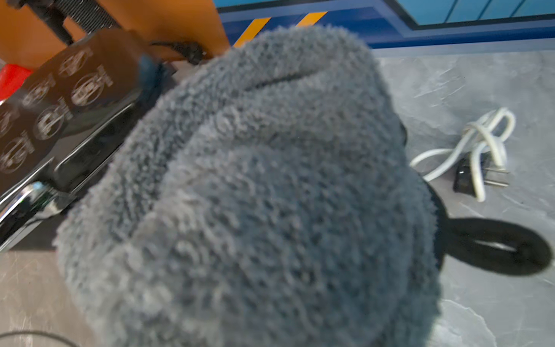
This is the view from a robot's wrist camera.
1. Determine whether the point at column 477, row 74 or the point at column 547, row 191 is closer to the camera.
the point at column 547, row 191
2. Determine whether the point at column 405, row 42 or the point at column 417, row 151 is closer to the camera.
the point at column 417, row 151
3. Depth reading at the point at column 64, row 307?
approximately 14.2 in
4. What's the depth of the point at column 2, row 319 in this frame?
approximately 14.6 in
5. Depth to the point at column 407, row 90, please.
approximately 15.1 in
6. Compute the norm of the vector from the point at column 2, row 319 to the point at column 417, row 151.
approximately 27.1 in
